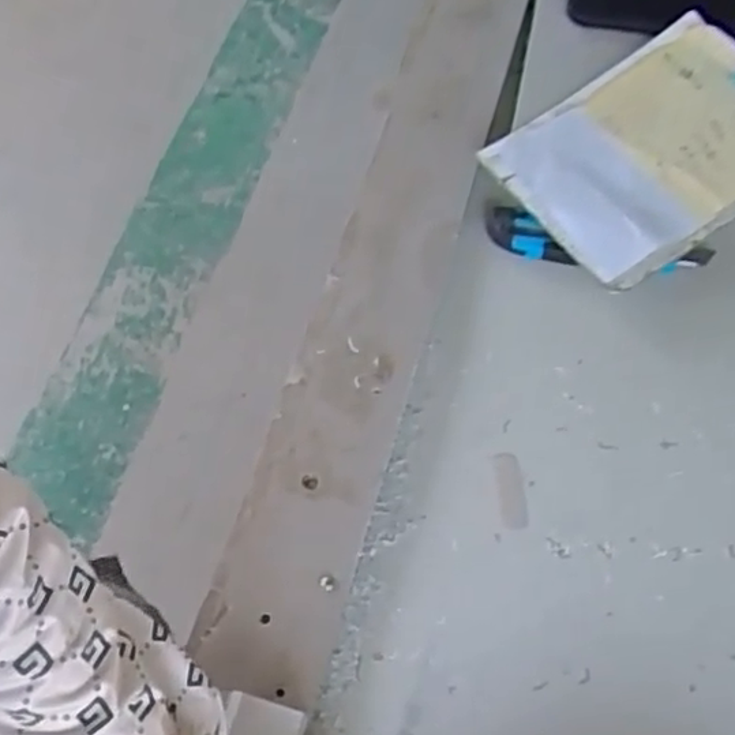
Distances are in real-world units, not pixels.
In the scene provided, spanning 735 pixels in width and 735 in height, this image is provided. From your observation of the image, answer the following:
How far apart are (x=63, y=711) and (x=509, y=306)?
1.393 ft

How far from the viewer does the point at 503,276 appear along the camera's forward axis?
640 mm

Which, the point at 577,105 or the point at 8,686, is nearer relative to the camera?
the point at 8,686

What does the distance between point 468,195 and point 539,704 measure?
376mm

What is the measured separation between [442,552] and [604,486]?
0.396 ft

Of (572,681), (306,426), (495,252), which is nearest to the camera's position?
(572,681)

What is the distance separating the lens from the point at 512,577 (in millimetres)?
540

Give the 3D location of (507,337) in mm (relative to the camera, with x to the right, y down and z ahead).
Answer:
(102, -21, 614)

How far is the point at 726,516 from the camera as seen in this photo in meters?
0.551

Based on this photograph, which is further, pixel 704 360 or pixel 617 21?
pixel 617 21

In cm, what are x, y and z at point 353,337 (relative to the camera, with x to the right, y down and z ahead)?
(-1.0, -2.2, 60.7)

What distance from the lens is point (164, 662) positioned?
37.6 cm

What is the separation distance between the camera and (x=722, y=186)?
2.047 feet

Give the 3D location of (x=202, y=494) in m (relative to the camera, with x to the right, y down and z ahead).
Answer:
(-0.274, 0.211, 1.361)

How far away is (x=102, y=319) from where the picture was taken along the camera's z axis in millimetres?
1533

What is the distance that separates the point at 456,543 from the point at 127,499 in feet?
3.073

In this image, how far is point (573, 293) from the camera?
0.625 meters

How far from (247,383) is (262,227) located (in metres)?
0.302

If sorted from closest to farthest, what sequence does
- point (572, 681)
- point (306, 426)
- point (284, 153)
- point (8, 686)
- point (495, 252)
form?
point (8, 686) < point (572, 681) < point (306, 426) < point (495, 252) < point (284, 153)

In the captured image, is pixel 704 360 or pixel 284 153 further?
pixel 284 153

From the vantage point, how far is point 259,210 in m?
1.589

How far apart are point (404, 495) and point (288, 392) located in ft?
0.361

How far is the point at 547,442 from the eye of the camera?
58.3 centimetres
